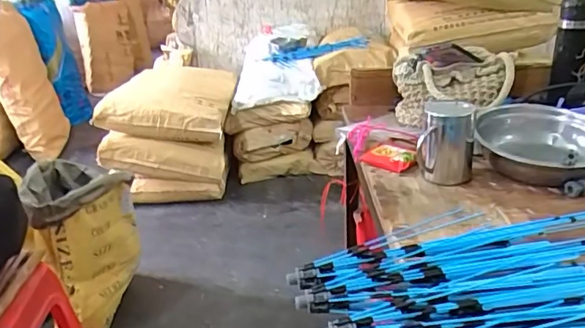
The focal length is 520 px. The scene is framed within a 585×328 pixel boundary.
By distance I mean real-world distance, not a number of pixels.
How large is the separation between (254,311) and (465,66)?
3.835ft

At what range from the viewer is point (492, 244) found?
0.604 meters

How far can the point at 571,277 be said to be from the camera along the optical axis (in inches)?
21.24

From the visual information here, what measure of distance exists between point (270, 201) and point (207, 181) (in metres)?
0.372

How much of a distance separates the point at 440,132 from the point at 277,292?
131.6cm

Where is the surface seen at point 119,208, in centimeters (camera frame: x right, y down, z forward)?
(-60.5, 15.5, 180.1)

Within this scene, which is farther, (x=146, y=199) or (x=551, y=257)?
(x=146, y=199)

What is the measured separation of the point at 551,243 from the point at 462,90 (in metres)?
0.559

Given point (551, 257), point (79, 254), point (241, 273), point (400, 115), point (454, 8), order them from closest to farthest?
point (551, 257) → point (400, 115) → point (79, 254) → point (241, 273) → point (454, 8)

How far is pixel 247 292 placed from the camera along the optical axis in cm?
200.2

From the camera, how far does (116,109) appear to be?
258.8 centimetres

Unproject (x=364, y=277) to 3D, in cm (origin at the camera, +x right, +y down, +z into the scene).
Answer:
(7.8, 12.2, 55.4)

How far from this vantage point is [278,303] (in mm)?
1938

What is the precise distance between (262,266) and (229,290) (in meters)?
0.172

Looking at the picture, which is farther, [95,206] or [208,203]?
[208,203]

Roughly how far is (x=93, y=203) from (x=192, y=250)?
68.4 centimetres

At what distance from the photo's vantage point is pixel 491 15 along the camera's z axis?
222.5 cm

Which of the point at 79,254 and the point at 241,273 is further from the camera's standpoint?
the point at 241,273

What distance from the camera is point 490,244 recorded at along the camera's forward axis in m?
0.605

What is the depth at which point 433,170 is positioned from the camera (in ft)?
2.845

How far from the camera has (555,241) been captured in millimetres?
596

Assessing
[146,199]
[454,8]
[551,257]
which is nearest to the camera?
[551,257]

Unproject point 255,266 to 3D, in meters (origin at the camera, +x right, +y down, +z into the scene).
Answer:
(-0.152, 0.424, 2.125)
